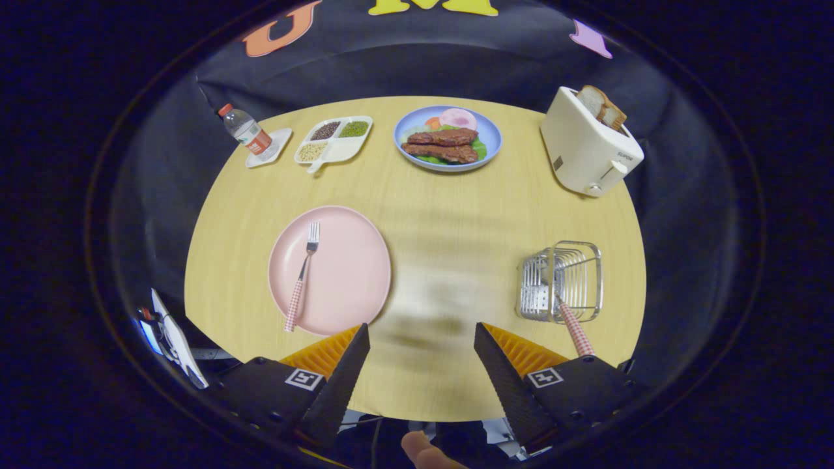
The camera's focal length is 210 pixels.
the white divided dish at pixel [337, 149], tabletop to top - 2.0cm
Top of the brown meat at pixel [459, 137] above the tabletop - 4.8cm
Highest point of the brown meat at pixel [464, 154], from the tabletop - 4.2cm
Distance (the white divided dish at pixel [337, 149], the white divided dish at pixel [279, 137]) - 23.9cm
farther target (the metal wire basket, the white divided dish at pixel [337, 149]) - the white divided dish
